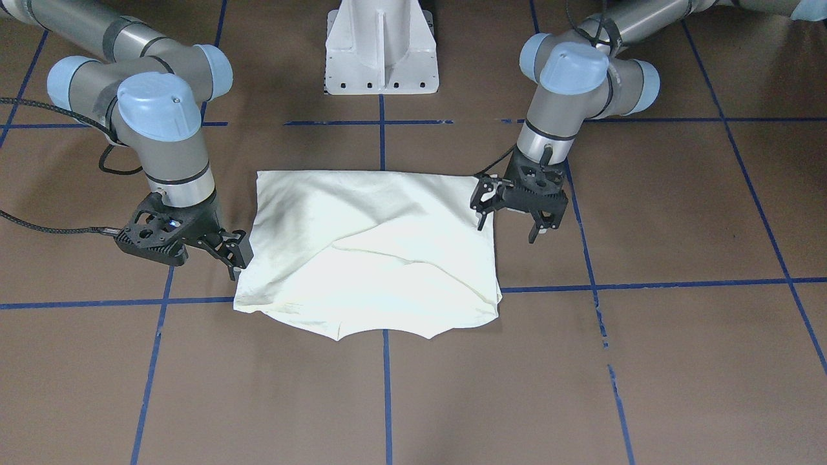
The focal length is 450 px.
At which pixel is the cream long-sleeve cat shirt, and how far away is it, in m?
(338, 254), 0.831 m
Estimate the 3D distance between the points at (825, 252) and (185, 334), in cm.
126.5
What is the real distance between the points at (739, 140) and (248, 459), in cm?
120.1
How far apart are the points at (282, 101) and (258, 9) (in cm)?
30.2
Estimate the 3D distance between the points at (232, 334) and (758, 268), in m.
1.017
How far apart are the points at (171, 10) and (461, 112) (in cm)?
77.5
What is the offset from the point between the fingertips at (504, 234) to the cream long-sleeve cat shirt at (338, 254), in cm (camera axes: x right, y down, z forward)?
-29.9, 3.7, 5.2
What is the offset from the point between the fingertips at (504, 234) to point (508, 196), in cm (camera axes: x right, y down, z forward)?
-0.7, -6.2, -6.7
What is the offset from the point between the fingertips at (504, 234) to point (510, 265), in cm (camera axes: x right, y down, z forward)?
2.9, 5.9, 9.4
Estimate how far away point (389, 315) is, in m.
0.808
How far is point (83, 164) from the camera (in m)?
0.917
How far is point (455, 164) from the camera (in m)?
0.964
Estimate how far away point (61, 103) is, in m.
0.525
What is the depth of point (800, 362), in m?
0.814
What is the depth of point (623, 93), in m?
0.603
